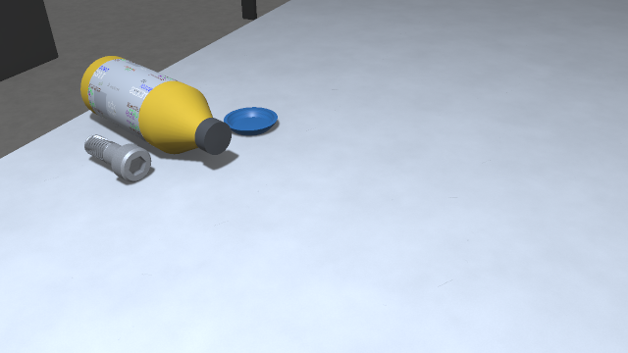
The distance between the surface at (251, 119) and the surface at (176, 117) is 0.113m.
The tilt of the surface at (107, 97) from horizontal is 68 deg.
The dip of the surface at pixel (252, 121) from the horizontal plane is 2 deg.
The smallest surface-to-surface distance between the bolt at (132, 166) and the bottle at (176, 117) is 0.013m.
